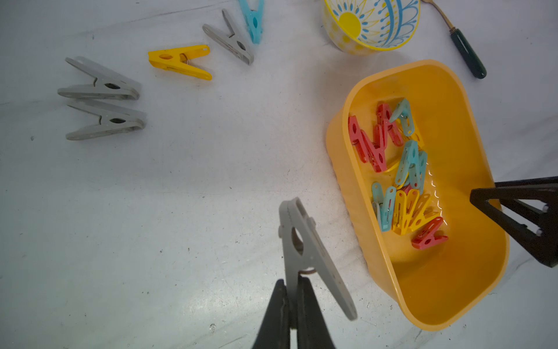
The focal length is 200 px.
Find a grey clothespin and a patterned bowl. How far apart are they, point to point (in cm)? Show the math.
Grey clothespin: pixel (119, 119), depth ≈ 18.0 cm
Patterned bowl: pixel (367, 27), depth ≈ 25.6 cm
Difference in the image plane ≈ 29.2 cm
Depth difference = 25.6 − 18.0 = 7.6 cm
Straight-line distance = √(difference in the image plane² + depth difference²) = √(29.2² + 7.6²) = 30.2 cm
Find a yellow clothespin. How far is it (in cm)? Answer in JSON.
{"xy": [171, 60], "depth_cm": 18.8}
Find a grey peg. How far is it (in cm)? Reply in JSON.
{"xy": [305, 253], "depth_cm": 9.1}
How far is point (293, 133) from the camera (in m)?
0.229
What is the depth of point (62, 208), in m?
0.169
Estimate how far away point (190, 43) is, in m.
0.203
